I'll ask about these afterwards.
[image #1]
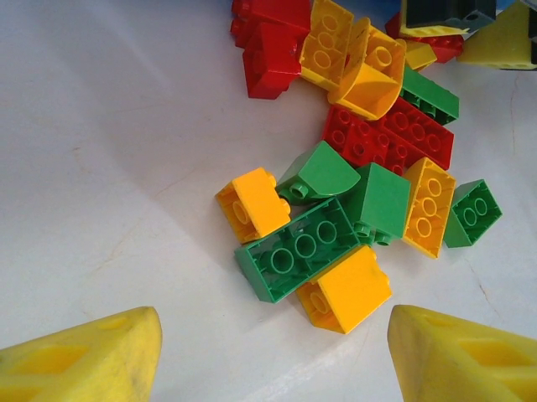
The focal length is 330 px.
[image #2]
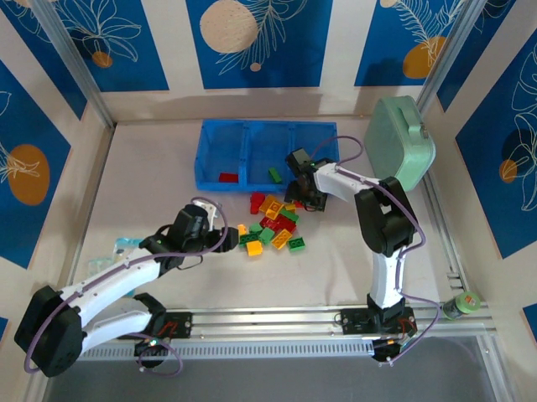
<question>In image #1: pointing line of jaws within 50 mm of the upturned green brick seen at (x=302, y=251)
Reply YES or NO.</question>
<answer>YES</answer>
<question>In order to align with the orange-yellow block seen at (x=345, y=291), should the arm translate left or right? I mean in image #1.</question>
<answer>right</answer>
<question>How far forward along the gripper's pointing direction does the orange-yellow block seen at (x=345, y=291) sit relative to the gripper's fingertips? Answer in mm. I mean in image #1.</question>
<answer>about 65 mm</answer>
